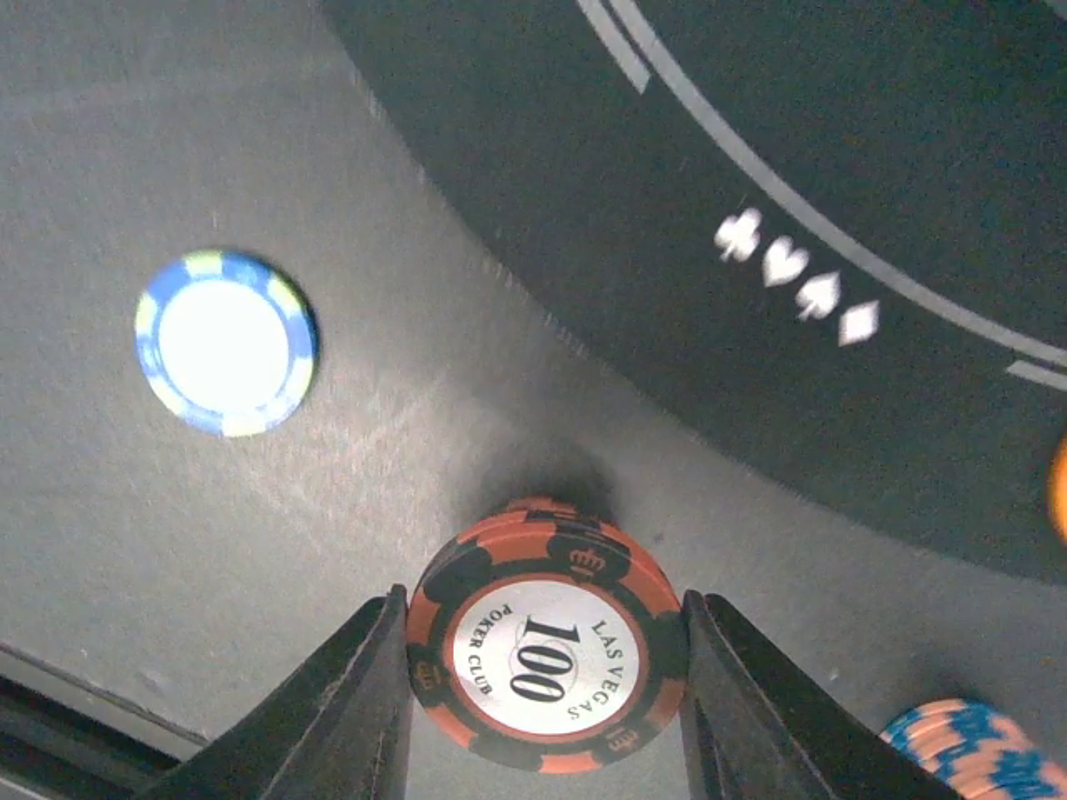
> How much jaw opening does the blue-white chip @ <225, 340> require? [millimetres] Reply in plain English.
The width of the blue-white chip @ <225, 340> is 41 millimeters.
> Camera distance of the blue-white chip @ <225, 340>? [millimetres] Reply in plain English.
In this image, the depth of the blue-white chip @ <225, 340> is roughly 143 millimeters.
